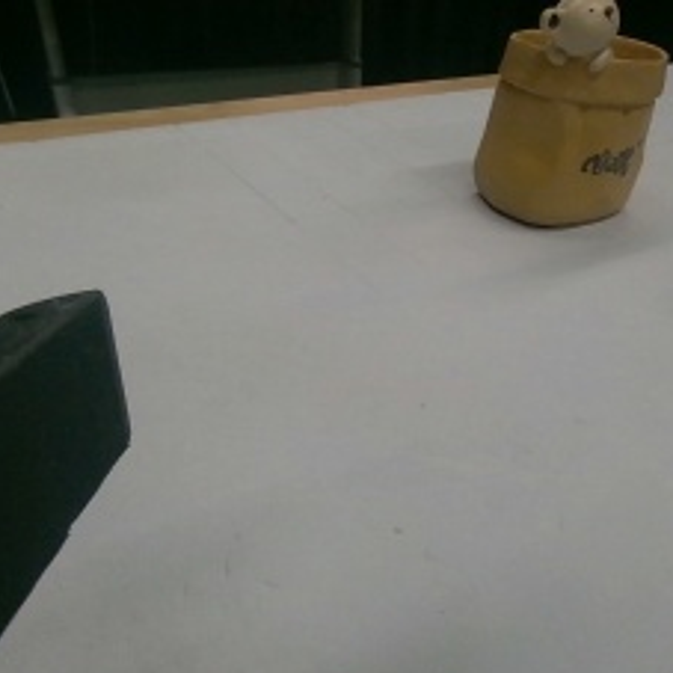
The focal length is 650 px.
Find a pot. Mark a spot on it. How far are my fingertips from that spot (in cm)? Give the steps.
Where the fingertips would meet: pixel (438, 328), depth: about 10.8 cm
Pot: pixel (573, 134), depth: about 28.7 cm
Forward = object depth - fingertip depth = 28.7 - 10.8 = 17.9 cm
Right of the fingertips: about 6.8 cm
Down from the fingertips: about -9.4 cm
Distance = sqrt(forward^2 + right^2 + down^2) = sqrt(17.9^2 + 6.8^2 + (-9.4)^2) = 21.3 cm
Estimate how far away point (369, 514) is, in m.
0.17
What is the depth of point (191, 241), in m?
0.28
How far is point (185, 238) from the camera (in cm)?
27.6
